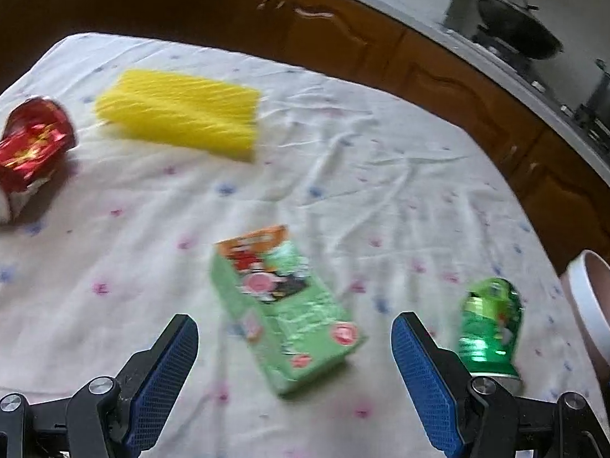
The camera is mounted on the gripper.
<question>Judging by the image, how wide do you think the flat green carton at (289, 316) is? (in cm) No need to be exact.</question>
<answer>About 5 centimeters.</answer>
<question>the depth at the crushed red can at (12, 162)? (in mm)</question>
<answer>About 165 millimeters.</answer>
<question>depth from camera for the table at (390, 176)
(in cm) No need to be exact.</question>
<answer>About 34 centimeters.</answer>
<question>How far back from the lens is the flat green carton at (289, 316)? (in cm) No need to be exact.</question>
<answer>Roughly 17 centimeters.</answer>
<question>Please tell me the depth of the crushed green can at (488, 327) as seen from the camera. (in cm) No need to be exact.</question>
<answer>That's 18 centimeters.</answer>
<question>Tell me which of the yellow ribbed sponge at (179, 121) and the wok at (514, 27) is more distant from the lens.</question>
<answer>That would be the wok.</answer>
